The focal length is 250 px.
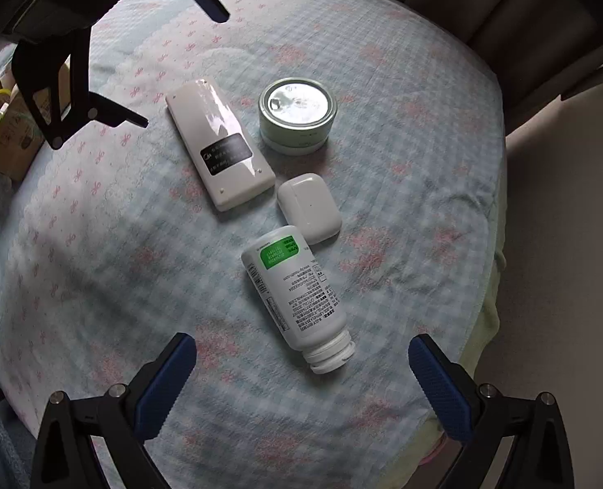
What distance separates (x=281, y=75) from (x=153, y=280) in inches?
9.21

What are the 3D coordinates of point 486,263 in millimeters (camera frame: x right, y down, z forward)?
(184, 16, 202)

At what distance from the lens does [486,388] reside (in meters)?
0.060

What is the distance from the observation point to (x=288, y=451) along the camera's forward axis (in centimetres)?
16.1

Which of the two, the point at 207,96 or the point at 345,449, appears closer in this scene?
the point at 345,449

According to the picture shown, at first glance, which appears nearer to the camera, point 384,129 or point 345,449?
point 345,449

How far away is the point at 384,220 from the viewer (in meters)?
0.206

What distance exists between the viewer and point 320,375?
0.177 meters

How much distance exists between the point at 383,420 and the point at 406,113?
301 mm

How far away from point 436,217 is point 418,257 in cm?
4.4

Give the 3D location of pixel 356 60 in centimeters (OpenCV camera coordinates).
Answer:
(6.4, -21.8, 23.4)

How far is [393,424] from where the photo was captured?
171 mm

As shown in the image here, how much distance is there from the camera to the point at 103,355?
0.509ft

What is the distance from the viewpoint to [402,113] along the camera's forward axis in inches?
8.94

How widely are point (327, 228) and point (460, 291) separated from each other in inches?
5.48

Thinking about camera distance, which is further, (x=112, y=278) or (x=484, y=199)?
(x=484, y=199)

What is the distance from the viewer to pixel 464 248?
20.6 centimetres

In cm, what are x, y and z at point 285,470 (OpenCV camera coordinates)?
(-1.4, 20.0, 15.6)

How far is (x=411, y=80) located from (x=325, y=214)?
0.222m

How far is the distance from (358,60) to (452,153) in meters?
0.152

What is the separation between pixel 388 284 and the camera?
0.195 meters
